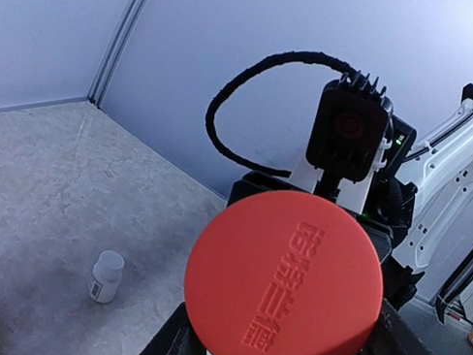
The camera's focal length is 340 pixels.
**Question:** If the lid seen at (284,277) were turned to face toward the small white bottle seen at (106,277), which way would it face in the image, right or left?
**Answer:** Left

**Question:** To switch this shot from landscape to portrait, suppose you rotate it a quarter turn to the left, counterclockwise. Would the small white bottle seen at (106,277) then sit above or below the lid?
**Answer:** Below

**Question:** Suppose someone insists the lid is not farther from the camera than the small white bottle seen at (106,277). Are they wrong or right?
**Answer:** Right

